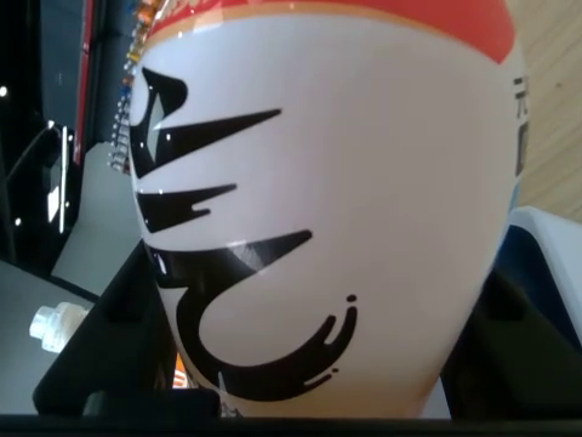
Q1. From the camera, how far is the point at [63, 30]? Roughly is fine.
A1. 1744 millimeters

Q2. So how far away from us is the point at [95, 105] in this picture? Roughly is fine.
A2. 1884 millimeters

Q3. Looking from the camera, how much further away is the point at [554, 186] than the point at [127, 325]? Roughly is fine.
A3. 123 millimeters

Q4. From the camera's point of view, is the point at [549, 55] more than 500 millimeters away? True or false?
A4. false

